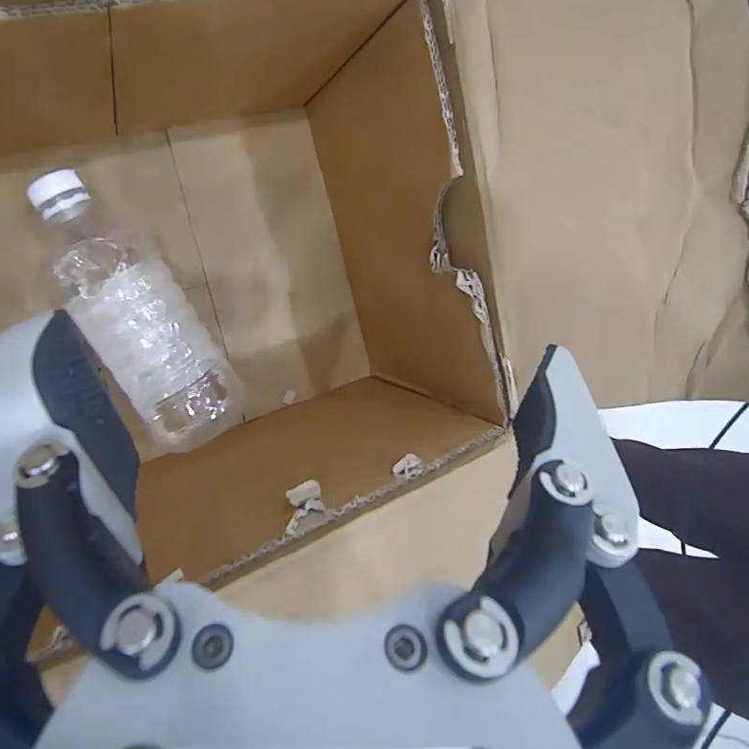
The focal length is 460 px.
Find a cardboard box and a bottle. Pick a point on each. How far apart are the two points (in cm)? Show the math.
Cardboard box: pixel (369, 164), depth ≈ 29.8 cm
Bottle: pixel (128, 307), depth ≈ 27.8 cm
Offset in the image plane ≈ 17.8 cm
Depth offset = 29.8 − 27.8 = 2.0 cm
Total distance = √(offset in the image plane² + depth offset²) = √(17.8² + 2.0²) = 17.9 cm
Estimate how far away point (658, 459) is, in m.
0.75
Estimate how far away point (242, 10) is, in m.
0.20
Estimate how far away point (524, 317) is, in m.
0.24
